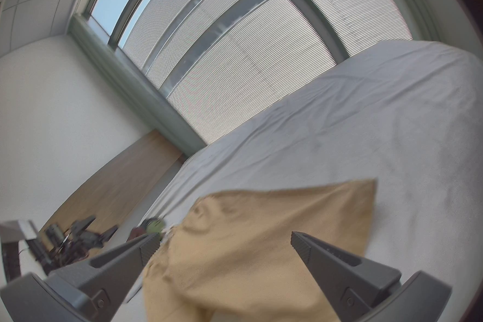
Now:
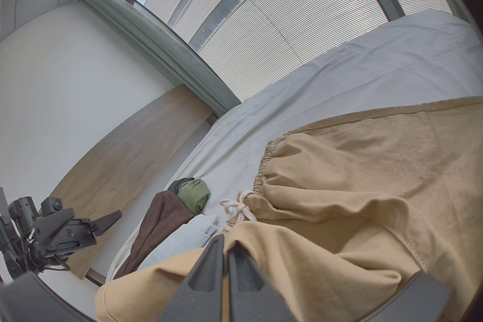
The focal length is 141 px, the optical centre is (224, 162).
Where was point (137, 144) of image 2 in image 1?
[117, 184]
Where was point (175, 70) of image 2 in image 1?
[150, 116]
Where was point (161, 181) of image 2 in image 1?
[137, 216]
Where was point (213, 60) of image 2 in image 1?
[182, 108]
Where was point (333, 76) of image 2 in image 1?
[253, 145]
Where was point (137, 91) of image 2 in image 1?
[117, 135]
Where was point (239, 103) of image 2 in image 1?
[204, 146]
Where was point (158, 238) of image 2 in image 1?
hidden
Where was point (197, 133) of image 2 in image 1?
[168, 173]
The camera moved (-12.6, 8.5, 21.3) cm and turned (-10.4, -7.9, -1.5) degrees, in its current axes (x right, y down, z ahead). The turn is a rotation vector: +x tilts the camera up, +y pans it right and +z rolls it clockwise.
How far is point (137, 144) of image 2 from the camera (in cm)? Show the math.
Match in image 1: (117, 184)
Lens distortion: too large to triangulate
Depth by eye: about 79.2 cm
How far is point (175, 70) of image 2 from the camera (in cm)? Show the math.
Match in image 1: (150, 116)
Lens distortion: too large to triangulate
Depth by eye: about 103.1 cm
